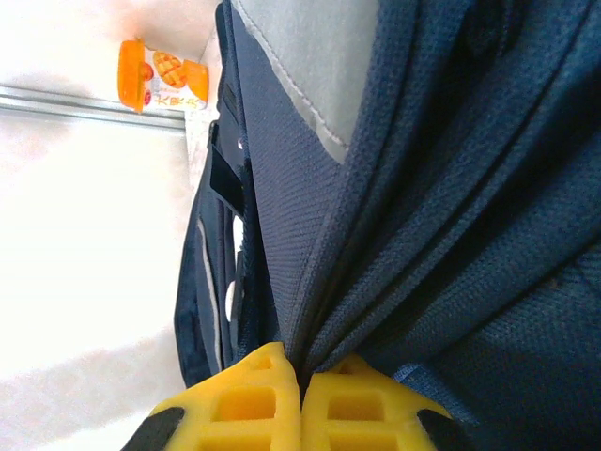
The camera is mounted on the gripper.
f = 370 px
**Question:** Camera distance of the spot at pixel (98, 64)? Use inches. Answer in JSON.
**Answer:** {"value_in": 21.5}

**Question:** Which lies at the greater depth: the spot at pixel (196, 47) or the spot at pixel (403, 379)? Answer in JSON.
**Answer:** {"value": "spot at pixel (196, 47)"}

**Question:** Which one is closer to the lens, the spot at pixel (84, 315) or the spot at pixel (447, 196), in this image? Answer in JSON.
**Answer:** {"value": "spot at pixel (447, 196)"}

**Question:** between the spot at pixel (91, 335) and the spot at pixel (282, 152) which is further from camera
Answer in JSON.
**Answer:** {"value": "spot at pixel (91, 335)"}

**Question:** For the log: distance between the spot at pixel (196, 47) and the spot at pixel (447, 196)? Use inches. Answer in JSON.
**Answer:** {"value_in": 22.8}

